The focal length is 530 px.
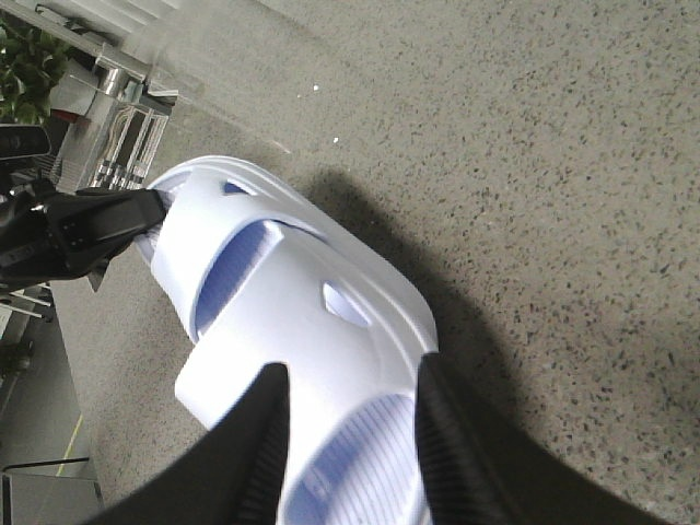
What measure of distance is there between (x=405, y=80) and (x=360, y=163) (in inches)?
2.54

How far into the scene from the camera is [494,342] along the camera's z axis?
0.800 ft

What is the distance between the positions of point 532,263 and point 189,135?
0.60m

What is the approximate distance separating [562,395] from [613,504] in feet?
0.53

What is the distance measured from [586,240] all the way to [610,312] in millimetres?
34

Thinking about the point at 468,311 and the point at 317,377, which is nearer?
the point at 317,377

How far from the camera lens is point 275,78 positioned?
56.3 cm

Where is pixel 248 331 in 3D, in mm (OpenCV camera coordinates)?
(-47, 36, 237)

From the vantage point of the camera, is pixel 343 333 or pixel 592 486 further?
pixel 343 333

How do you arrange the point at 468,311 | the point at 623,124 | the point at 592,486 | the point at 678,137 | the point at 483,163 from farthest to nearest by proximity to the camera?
the point at 483,163 → the point at 468,311 → the point at 623,124 → the point at 678,137 → the point at 592,486

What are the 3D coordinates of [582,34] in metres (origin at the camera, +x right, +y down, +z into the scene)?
(0.112, -0.107, 0.266)

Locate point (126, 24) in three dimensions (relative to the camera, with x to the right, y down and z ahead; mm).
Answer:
(-571, -568, 1354)

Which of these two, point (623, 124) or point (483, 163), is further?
point (483, 163)

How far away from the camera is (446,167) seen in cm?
30.9

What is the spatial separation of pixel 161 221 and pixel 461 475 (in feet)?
1.07

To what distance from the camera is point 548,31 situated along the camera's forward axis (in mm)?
284

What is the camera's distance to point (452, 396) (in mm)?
93

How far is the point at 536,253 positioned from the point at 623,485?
0.10 meters

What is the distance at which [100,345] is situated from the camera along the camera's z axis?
72.6 cm

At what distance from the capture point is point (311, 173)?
17.01 inches

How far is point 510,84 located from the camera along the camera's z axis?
29.2cm

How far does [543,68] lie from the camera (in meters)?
0.28

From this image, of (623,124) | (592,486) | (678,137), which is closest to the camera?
(592,486)
